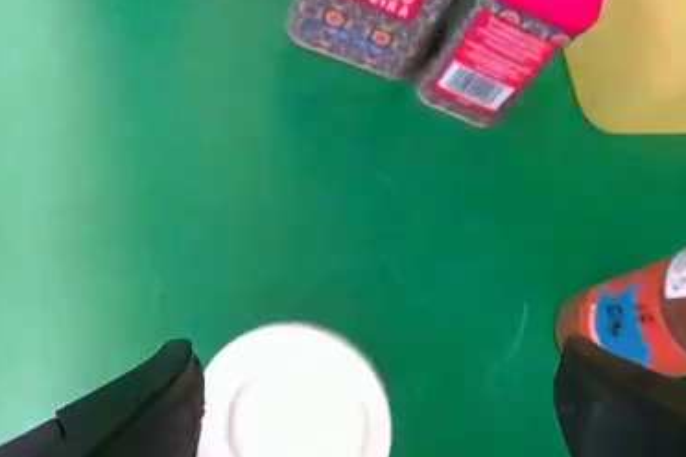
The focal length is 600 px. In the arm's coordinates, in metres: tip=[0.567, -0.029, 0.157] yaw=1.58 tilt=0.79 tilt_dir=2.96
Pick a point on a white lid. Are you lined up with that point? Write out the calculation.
White lid: at (294, 445)
Spot straight below the gripper: (349, 398)
Gap right in the image ~ -0.012 m
Gap up in the image ~ -0.010 m
Image right, in the arm's axes = (cos(yaw), sin(yaw)) = (cos(1.58), sin(1.58)) = (-0.009, 1.000)
Image up, in the arm's axes = (-sin(yaw), cos(yaw)) = (-1.000, -0.009)
Move = gap right * image right + gap up * image up = -0.012 * (-0.009, 1.000) + (-0.010) * (-1.000, -0.009) = (0.010, -0.012) m
Goal = tip + move = (0.567, -0.029) + (0.010, -0.012) = (0.577, -0.041) m
Distance to move = sqrt(0.010**2 + (-0.012)**2) = 0.016 m
Lined up (within 0.02 m)? 0.016 < 0.02, so yes
